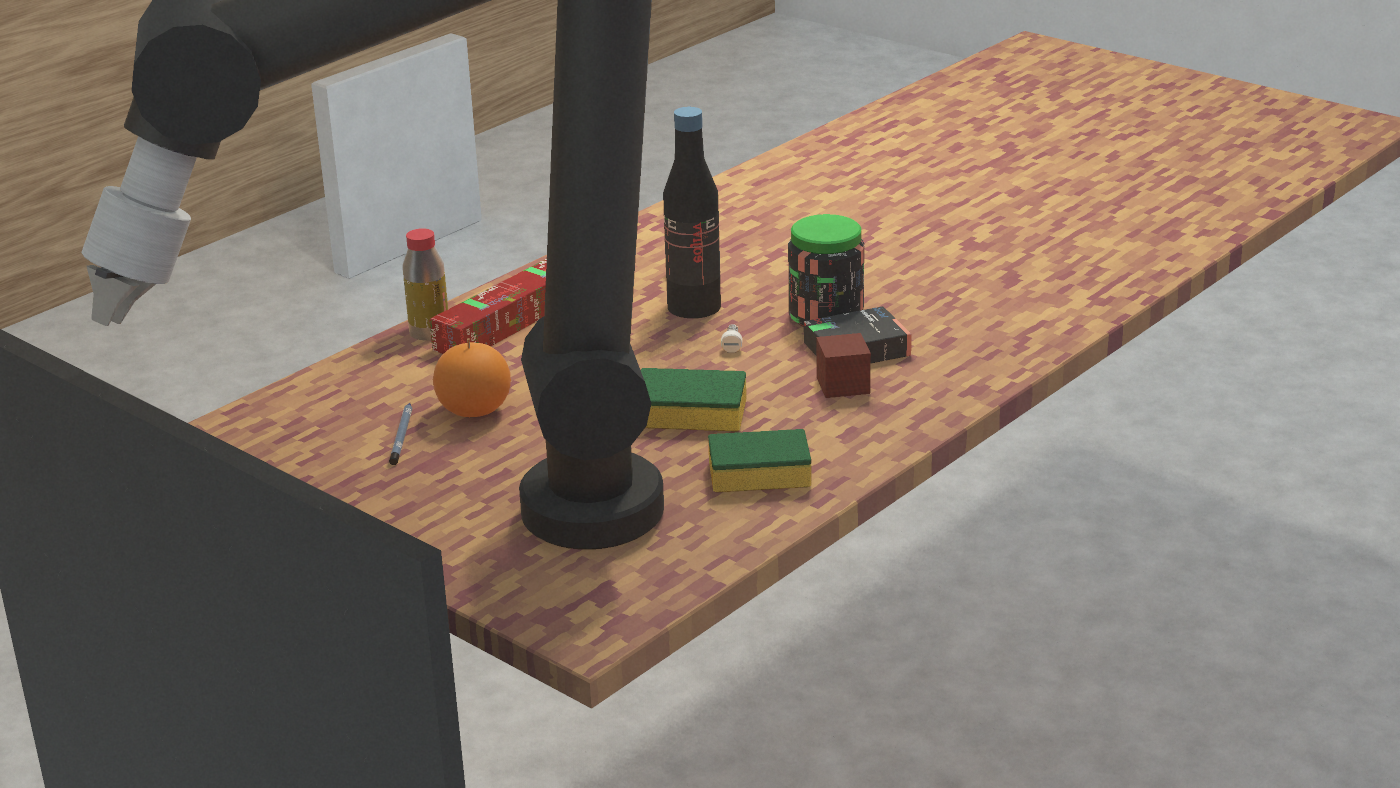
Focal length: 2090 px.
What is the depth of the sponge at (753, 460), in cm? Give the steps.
Real size ≈ 9.5 cm
Edges: (709, 463), (810, 457)
Size in pixels = √((810 - 709)² + (463 - 457)²) = 101 px
Depth = focal length × real size / size in pixels = 2090 × 9.5 / 101 = 196.6 cm
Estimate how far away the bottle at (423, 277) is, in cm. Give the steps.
Real size ≈ 12.3 cm
Edges: (419, 229), (430, 339)
Size in pixels = √((430 - 419)² + (339 - 229)²) = 111 px
Depth = focal length × real size / size in pixels = 2090 × 12.3 / 111 = 231.6 cm
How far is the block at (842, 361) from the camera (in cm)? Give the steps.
Real size ≈ 6.2 cm
Edges: (840, 335), (846, 395)
Size in pixels = √((846 - 840)² + (395 - 335)²) = 60 px
Depth = focal length × real size / size in pixels = 2090 × 6.2 / 60 = 216.0 cm
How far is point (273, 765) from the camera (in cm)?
178.1
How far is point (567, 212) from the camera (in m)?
1.77
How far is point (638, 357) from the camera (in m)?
2.23
